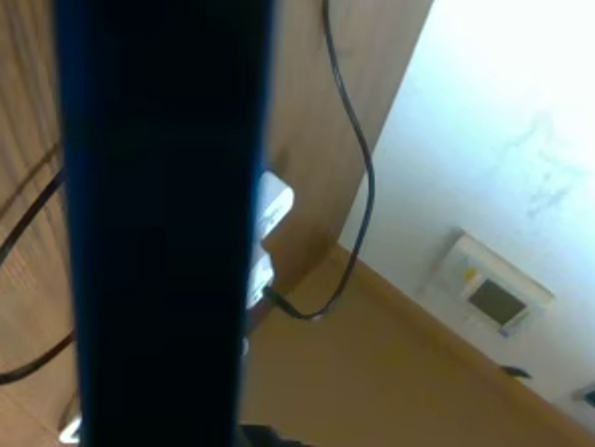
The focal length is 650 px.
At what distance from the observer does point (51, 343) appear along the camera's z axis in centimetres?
41.5

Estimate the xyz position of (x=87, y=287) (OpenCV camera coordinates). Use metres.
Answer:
(-0.016, 0.005, 0.048)

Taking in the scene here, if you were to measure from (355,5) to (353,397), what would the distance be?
0.644m

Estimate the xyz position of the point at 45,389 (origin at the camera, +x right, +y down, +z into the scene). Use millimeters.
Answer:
(-186, 124, 460)

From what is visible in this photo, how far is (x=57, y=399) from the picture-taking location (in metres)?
0.496

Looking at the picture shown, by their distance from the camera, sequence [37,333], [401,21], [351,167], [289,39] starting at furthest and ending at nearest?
[351,167] → [401,21] → [289,39] → [37,333]

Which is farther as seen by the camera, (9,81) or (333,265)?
(333,265)

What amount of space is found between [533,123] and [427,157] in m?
0.149

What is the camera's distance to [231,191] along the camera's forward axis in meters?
0.048

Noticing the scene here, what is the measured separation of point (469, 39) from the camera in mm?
627

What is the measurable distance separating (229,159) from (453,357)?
101.4 centimetres

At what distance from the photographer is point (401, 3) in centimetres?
54.7

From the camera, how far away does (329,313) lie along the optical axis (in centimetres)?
101.7

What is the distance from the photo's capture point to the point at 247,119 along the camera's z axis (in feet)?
0.151

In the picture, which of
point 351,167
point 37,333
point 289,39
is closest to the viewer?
point 37,333

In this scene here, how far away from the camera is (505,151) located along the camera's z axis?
70.2 cm

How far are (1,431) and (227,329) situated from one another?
464 millimetres

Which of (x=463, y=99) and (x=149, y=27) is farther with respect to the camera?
(x=463, y=99)

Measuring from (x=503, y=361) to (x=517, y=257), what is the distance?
0.820 ft

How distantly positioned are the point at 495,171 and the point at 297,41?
374 millimetres

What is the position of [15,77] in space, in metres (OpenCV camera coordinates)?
(-0.107, -0.056, 0.230)

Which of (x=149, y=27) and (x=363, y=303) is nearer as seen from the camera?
(x=149, y=27)

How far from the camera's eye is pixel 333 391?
0.968 m
